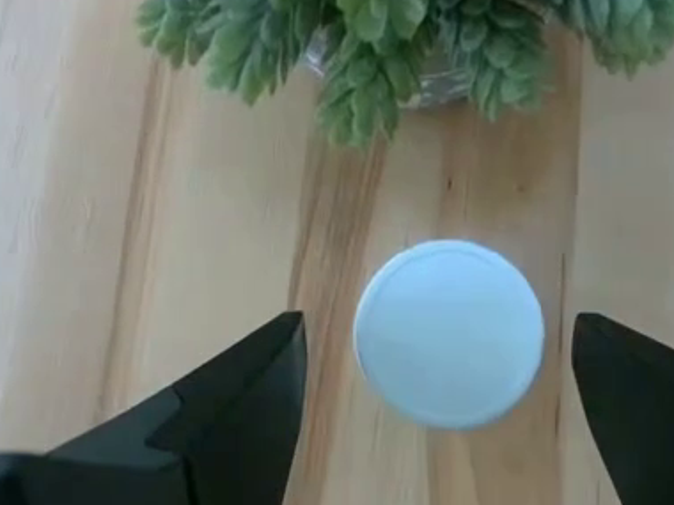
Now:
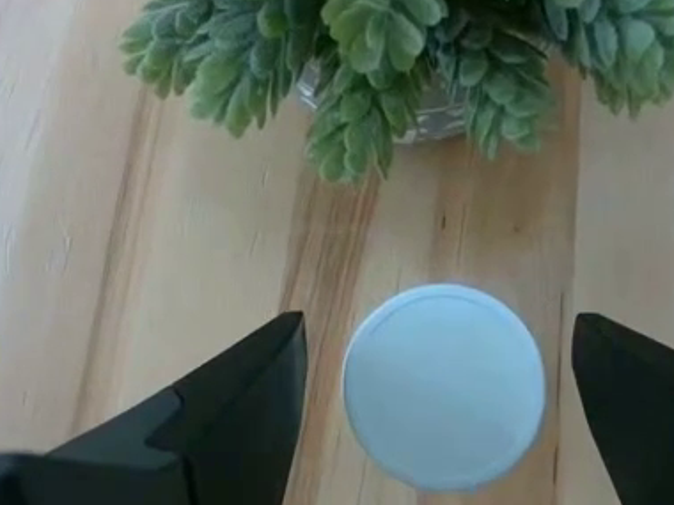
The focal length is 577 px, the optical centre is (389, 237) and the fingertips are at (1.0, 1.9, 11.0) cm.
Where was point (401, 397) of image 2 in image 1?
[410, 345]
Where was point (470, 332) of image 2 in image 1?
[474, 286]
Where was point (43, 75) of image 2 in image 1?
[58, 48]
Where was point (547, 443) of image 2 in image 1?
[548, 394]
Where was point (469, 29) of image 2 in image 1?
out of view
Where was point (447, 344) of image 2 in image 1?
[452, 296]
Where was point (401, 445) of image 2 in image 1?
[410, 387]
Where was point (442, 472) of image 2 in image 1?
[448, 412]
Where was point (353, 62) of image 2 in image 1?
[359, 31]
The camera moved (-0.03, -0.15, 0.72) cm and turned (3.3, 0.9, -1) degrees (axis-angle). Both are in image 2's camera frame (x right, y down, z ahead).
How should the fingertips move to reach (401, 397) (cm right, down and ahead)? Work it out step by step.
Match in image 1: (410, 345)
Lens distortion: small, but the point shifts too little to triangulate reliably
Depth ≈ 10.2 cm
Right of the camera = (x - centre x) · depth / focal length = (401 - 389) · 10.2 / 577 = 0.2 cm
Down from the camera = (y - centre y) · depth / focal length = (397 - 237) · 10.2 / 577 = 2.8 cm
Offset = (right, down, depth) - fingertips = (0.2, 2.8, 10.2) - (1.0, 1.9, 11.0) = (-0.8, 0.9, -0.8) cm
Between the fingers? yes
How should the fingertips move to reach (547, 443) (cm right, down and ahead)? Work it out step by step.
Match in image 1: (548, 394)
Lens distortion: small, but the point shifts too little to triangulate reliably
Depth ≈ 17.1 cm
Right of the camera = (x - centre x) · depth / focal length = (547 - 389) · 17.1 / 577 = 4.7 cm
Down from the camera = (y - centre y) · depth / focal length = (443 - 237) · 17.1 / 577 = 6.1 cm
Offset = (right, down, depth) - fingertips = (4.7, 6.1, 17.1) - (1.0, 1.9, 11.0) = (3.7, 4.2, 6.1) cm
Between the fingers? no
